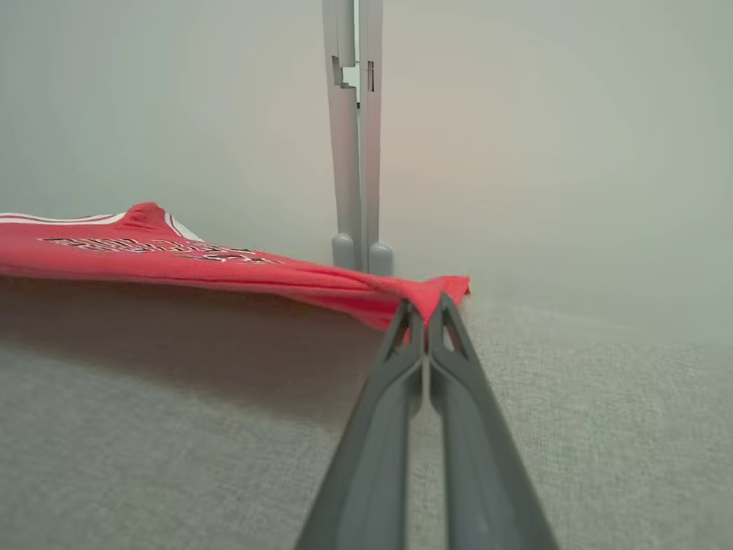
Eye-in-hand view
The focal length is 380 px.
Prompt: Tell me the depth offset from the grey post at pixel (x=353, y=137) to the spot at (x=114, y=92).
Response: about 0.101 m

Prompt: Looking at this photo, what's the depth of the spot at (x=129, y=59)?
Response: about 0.608 m

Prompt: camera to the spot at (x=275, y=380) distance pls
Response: about 0.228 m

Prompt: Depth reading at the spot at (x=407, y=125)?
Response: about 0.507 m

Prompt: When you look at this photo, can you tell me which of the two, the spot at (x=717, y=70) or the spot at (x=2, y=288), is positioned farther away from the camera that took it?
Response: the spot at (x=717, y=70)

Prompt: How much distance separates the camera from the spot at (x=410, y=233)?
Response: about 0.590 m

